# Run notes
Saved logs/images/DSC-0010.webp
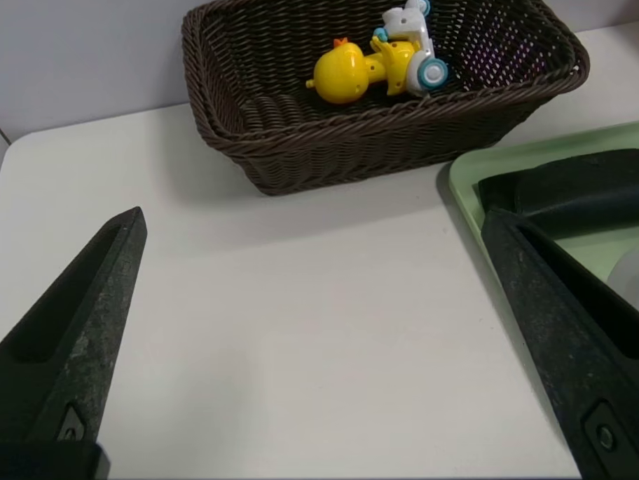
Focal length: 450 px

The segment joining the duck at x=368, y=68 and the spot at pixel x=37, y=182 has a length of 350 millimeters.
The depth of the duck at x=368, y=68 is 439 millimeters.
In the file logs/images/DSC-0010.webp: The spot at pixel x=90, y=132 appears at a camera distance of 472 millimeters.
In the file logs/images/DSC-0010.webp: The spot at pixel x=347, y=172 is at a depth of 400 millimeters.
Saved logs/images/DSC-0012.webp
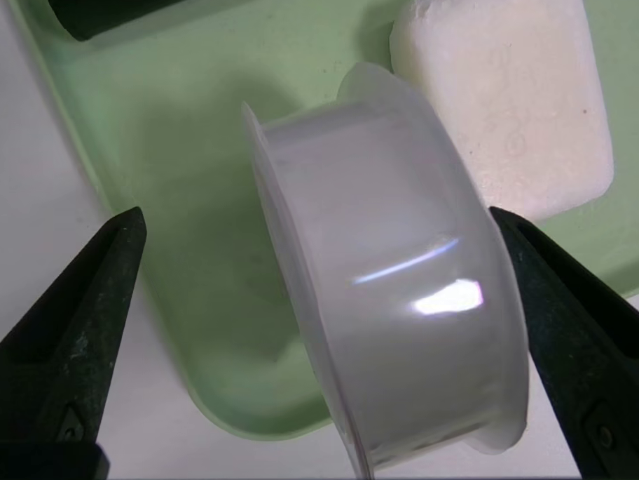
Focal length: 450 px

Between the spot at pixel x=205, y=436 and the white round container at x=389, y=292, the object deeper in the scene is the spot at pixel x=205, y=436.
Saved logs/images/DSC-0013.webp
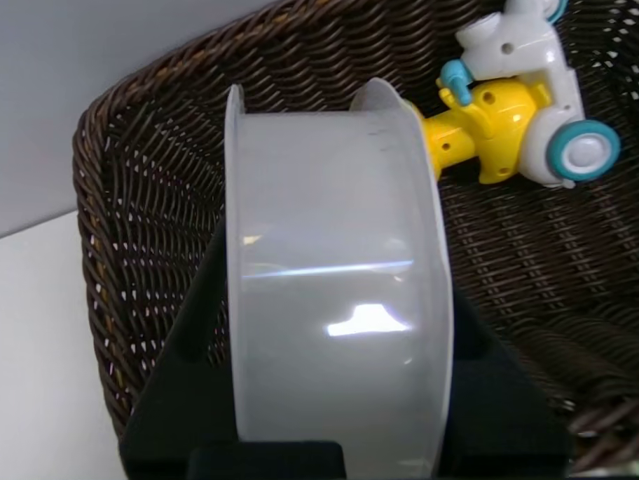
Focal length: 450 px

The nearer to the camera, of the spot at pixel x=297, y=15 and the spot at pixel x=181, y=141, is the spot at pixel x=297, y=15.
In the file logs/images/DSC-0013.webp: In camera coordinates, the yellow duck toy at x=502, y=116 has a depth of 210 millimeters.
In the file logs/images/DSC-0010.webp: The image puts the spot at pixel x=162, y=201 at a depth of 412 millimeters.
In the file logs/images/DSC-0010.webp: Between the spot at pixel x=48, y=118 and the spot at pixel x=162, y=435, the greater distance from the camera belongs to the spot at pixel x=48, y=118.
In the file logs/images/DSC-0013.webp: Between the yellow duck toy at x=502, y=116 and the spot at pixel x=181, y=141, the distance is 162 millimeters.
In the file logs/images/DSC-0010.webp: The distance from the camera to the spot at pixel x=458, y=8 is 457 millimeters.
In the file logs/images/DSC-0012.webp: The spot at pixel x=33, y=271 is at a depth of 167 millimeters.
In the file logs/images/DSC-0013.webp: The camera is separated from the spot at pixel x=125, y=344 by 186 millimeters.
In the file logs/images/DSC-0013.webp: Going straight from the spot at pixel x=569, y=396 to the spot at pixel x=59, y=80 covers 255 millimeters.
